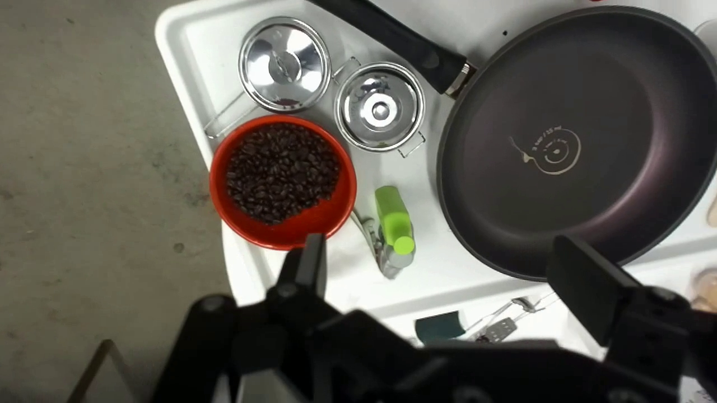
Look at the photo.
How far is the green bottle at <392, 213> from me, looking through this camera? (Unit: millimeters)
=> Depth: 444 millimeters.
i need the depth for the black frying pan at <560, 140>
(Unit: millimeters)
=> It's 500 millimeters away.
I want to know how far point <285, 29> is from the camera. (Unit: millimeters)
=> It's roughly 423 millimeters from the lens.
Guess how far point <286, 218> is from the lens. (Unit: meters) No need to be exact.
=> I'd estimate 0.52 meters.
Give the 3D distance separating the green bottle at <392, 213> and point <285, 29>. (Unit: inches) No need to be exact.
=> Roughly 9 inches in a straight line.
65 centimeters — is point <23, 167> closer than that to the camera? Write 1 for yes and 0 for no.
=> 0
